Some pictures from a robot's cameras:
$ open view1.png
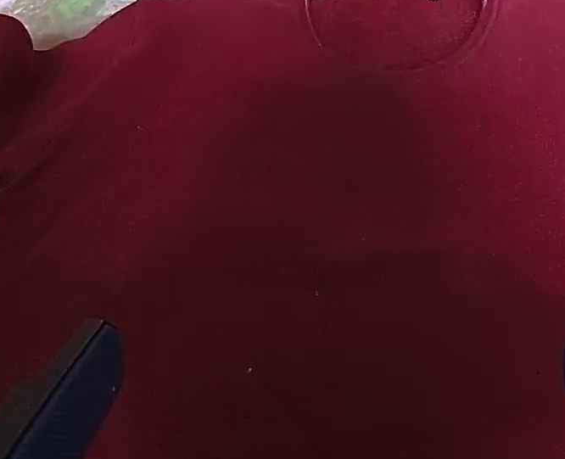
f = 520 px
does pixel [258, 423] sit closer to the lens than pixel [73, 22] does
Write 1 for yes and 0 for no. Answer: 1
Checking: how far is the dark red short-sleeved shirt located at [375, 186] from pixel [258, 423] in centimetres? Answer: 9.1cm
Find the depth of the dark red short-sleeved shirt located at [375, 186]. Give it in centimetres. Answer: 18.2cm
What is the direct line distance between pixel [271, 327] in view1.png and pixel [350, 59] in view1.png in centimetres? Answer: 13.0cm
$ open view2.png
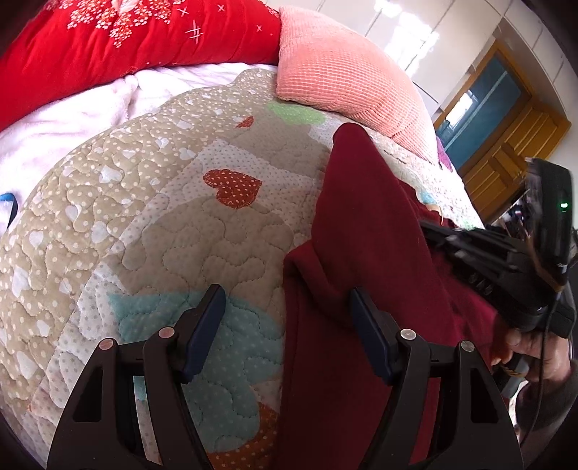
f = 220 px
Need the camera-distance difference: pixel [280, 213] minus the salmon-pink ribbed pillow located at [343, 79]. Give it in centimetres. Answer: -10.2cm
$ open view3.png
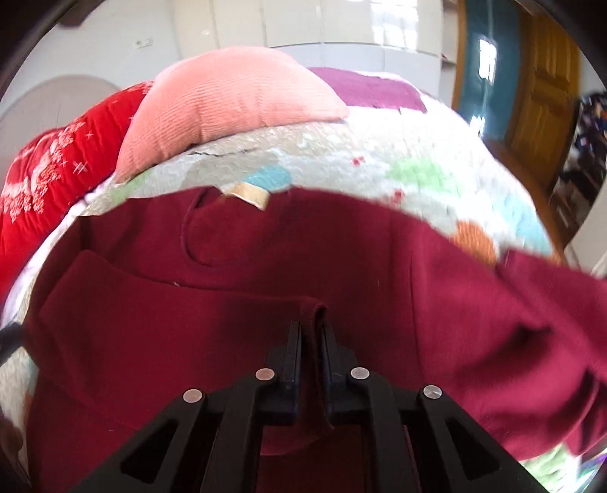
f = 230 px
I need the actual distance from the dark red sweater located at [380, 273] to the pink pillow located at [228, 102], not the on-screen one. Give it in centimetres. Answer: 34.4cm
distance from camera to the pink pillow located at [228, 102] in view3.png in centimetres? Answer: 28.7cm
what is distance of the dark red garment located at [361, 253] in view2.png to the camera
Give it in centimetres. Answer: 13.8cm
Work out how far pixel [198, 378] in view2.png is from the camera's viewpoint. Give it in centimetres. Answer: 8.5cm
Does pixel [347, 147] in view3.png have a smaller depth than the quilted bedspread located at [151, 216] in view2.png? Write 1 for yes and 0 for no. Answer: 0
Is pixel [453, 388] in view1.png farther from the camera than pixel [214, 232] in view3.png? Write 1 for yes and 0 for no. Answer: 0
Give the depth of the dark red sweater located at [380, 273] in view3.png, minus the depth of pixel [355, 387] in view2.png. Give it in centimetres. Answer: 3.6cm
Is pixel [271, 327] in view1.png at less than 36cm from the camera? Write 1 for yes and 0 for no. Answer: 1
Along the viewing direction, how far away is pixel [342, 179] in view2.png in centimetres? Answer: 16.8cm
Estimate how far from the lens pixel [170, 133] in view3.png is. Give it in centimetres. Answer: 28.9cm
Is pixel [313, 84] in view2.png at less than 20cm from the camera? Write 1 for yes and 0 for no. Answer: 0
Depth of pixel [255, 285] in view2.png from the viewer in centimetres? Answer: 12.6cm
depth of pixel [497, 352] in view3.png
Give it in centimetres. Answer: 9.8cm
